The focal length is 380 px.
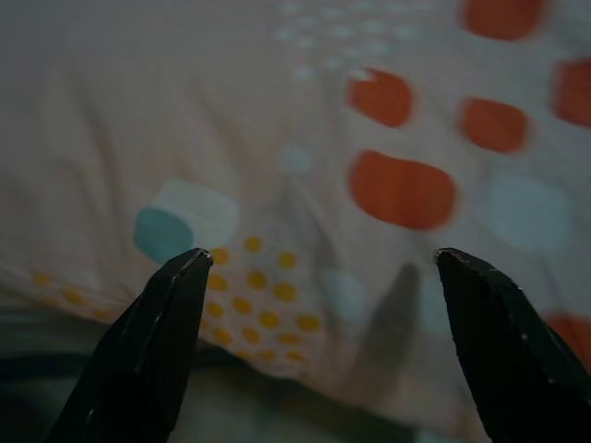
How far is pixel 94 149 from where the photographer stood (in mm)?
169

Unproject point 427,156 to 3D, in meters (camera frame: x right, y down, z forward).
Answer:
(0.049, -0.024, 0.141)

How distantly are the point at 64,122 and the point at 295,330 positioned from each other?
0.457 ft

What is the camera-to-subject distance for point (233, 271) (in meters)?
0.156

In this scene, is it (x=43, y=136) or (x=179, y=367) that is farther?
(x=43, y=136)

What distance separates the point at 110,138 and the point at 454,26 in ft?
0.498

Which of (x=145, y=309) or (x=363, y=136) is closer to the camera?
(x=145, y=309)

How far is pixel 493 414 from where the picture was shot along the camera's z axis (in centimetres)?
8.0

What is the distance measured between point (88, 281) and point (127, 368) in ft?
0.426

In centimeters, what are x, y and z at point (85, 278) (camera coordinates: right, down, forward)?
(-9.7, 2.6, 17.7)

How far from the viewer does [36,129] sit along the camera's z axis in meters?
0.176

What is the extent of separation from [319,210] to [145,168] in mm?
77

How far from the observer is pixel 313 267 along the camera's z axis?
0.486 feet

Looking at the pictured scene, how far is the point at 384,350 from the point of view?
0.149m

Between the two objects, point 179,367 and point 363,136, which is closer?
point 179,367

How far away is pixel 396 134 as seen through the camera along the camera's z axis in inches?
5.67

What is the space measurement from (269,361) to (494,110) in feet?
0.454

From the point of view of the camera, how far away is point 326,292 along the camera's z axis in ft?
0.487

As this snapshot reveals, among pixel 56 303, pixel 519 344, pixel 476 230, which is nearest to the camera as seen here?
pixel 519 344

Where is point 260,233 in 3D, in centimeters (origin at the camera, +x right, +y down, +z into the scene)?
(-1.4, 0.5, 15.2)

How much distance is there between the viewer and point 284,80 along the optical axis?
156mm

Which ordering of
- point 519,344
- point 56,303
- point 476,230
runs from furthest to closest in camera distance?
point 56,303, point 476,230, point 519,344

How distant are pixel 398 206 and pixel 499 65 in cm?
6.7
